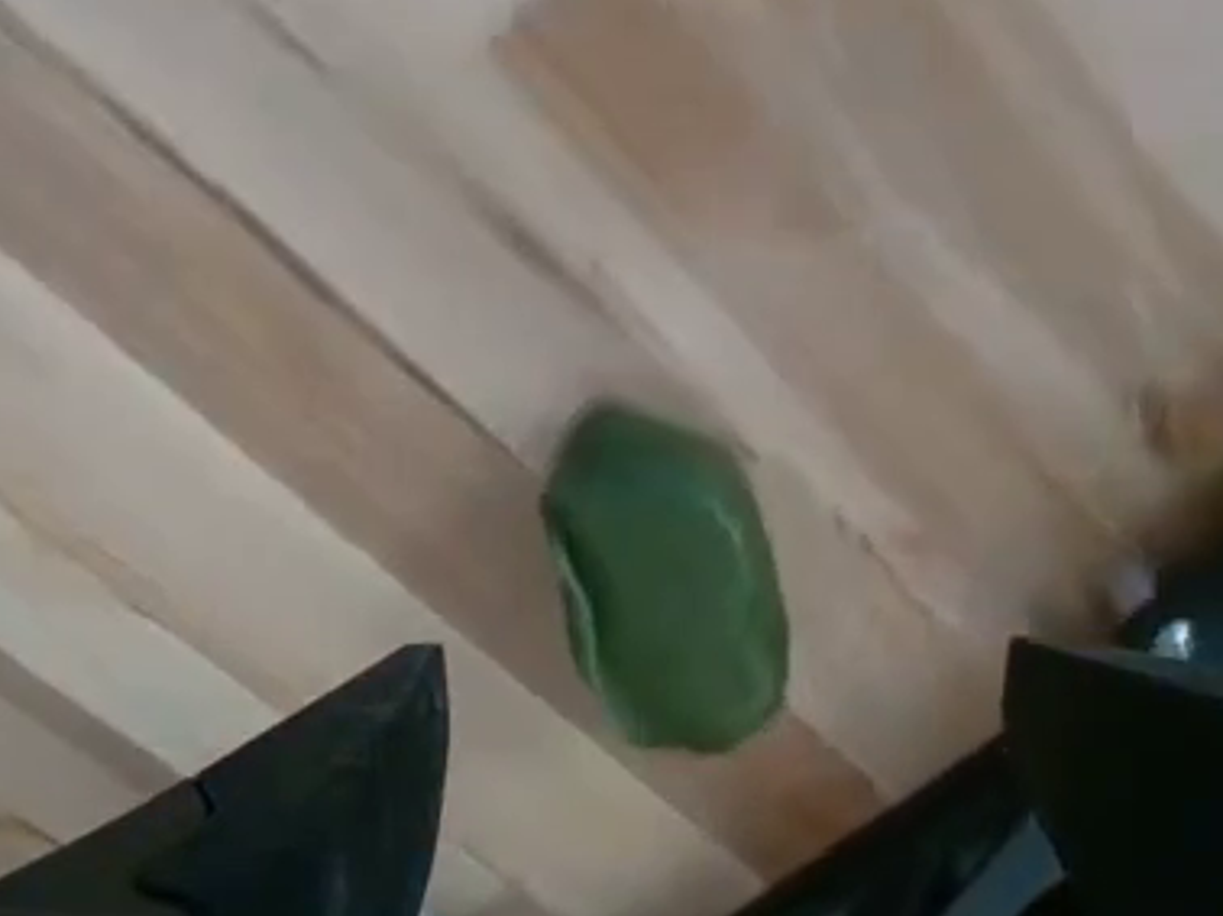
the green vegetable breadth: 4.3 centimeters
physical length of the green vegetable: 7.7 centimeters
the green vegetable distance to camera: 20.5 centimeters
